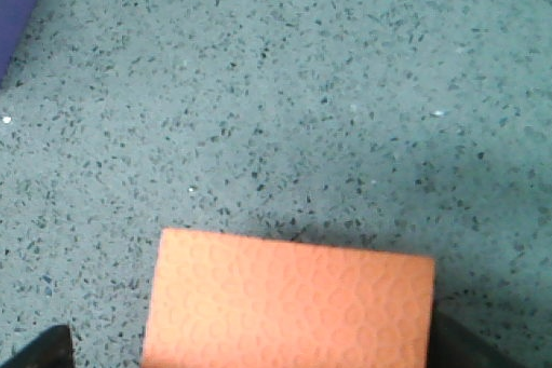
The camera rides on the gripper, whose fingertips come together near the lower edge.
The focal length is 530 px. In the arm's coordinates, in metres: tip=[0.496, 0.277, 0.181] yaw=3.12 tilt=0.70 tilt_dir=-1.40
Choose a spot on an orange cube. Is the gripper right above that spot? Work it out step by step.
Orange cube: pixel (282, 353)
Spot straight below the gripper: (249, 357)
Offset right in the picture ≈ 0.007 m
Offset up in the picture ≈ 0.000 m
Picture right, in the arm's axes = (cos(yaw), sin(yaw)) = (cos(3.12), sin(3.12)) = (-1.000, 0.022)
Picture up, in the arm's axes = (-sin(yaw), cos(yaw)) = (-0.022, -1.000)
Move = offset right * picture right + offset up * picture up = 0.007 * (-1.000, 0.022) + 0.000 * (-0.022, -1.000) = (-0.007, 0.000) m
New position = tip + move = (0.496, 0.277) + (-0.007, 0.000) = (0.489, 0.277) m
Distance to move = sqrt((-0.007)^2 + 0.000^2) = 0.007 m
Lined up (within 0.02 m)? 0.007 < 0.02, so yes
